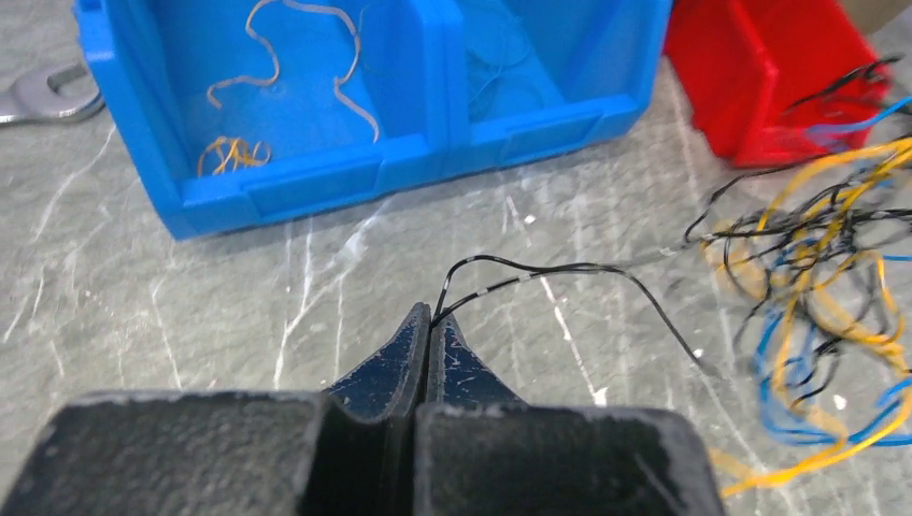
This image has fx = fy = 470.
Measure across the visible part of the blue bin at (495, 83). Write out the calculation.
Real size ≈ 30.0 cm
Edges: (114, 119), (636, 119)
Size in the image = 636 − 114 = 522 px
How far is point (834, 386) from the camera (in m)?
0.32
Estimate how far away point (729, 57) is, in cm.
36.0
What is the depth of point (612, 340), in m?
0.30
